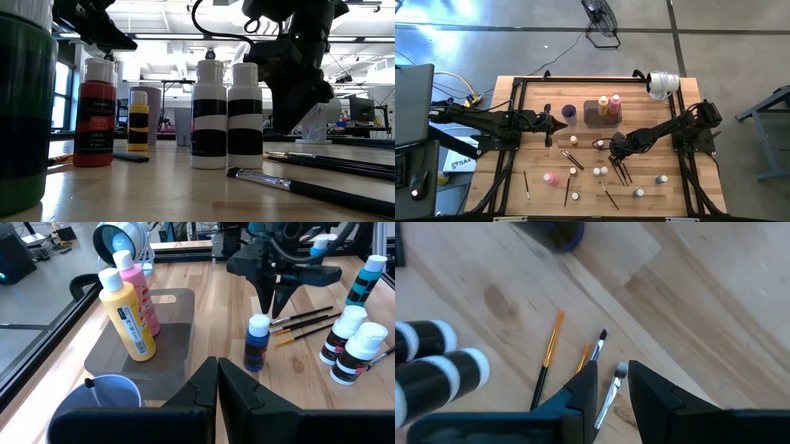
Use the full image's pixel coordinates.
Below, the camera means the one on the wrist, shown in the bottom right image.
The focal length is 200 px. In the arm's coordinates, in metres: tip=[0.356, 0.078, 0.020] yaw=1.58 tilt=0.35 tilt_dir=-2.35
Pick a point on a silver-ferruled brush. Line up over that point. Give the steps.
Silver-ferruled brush: at (610, 391)
Going straight down, the gripper lands at: (623, 354)
Gap right in the picture ≈ -0.008 m
Gap up in the picture ≈ -0.027 m
Picture right, in the arm's axes = (cos(yaw), sin(yaw)) = (cos(1.58), sin(1.58)) = (-0.009, 1.000)
Picture up, in the arm's axes = (-sin(yaw), cos(yaw)) = (-1.000, -0.009)
Move = gap right * picture right + gap up * picture up = -0.008 * (-0.009, 1.000) + (-0.027) * (-1.000, -0.009) = (0.027, -0.008) m
Goal = tip + move = (0.356, 0.078) + (0.027, -0.008) = (0.383, 0.070) m
Distance to move = sqrt(0.027^2 + (-0.008)^2) = 0.028 m
Lined up to begin with (within 0.02 m)? 0.028 >= 0.02, so no
